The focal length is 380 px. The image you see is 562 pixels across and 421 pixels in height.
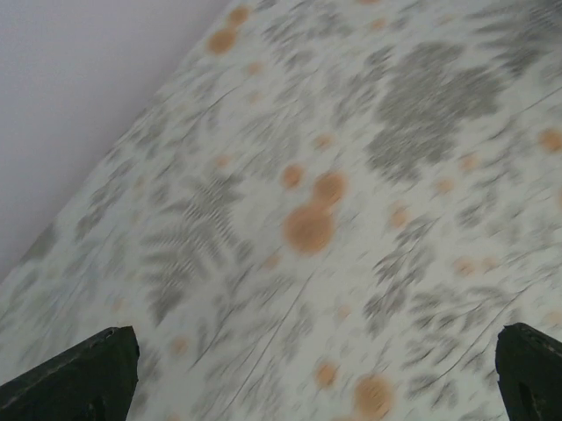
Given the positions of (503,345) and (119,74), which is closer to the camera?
(503,345)

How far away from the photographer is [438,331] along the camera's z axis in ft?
0.894

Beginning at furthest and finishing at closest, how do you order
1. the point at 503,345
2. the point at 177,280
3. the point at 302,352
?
1. the point at 177,280
2. the point at 302,352
3. the point at 503,345

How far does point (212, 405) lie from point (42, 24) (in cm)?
36.4

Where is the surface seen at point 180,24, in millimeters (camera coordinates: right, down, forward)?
(-117, -219, 453)

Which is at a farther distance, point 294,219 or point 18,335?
point 18,335

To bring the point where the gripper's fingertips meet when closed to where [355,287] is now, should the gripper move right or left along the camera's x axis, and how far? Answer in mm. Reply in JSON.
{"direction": "right", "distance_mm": 52}

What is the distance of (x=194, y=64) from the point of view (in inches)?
17.95

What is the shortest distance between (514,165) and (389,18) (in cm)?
20.2

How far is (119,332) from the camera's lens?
0.092 m

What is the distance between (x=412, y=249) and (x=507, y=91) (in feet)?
0.543

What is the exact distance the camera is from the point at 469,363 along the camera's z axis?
0.259m

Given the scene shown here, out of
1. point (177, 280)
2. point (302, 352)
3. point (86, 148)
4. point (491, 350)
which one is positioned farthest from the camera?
point (86, 148)

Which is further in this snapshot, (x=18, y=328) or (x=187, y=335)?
(x=18, y=328)

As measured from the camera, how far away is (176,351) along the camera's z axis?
1.106 feet

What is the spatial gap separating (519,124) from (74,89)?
0.426 metres

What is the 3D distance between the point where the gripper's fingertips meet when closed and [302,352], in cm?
22.0

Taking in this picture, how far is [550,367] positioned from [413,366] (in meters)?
0.223

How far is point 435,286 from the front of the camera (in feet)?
0.931

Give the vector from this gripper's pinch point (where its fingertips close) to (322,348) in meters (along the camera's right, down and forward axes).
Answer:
(0.024, 0.074, 0.202)

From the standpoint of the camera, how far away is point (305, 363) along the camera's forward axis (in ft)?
0.975

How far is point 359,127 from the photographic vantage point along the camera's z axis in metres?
0.353

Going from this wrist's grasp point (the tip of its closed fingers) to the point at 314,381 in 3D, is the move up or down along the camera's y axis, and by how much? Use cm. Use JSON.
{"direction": "down", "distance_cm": 9.7}

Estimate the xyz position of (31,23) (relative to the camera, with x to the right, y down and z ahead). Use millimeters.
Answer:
(-219, -165, 348)

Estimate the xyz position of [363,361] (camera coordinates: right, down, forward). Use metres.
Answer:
(0.062, 0.114, 0.283)

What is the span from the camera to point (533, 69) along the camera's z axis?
12.42 inches

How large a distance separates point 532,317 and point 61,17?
1.538 feet
